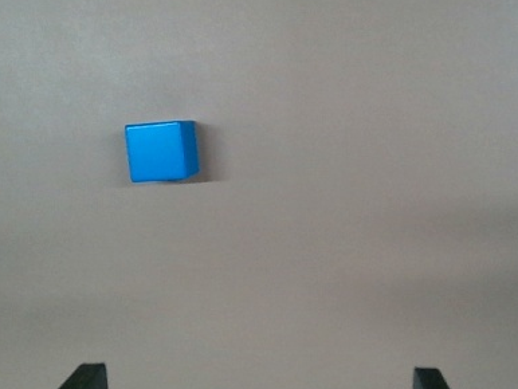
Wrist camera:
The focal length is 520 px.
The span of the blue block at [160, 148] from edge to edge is 59 mm.
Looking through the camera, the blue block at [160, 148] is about 445 mm away.
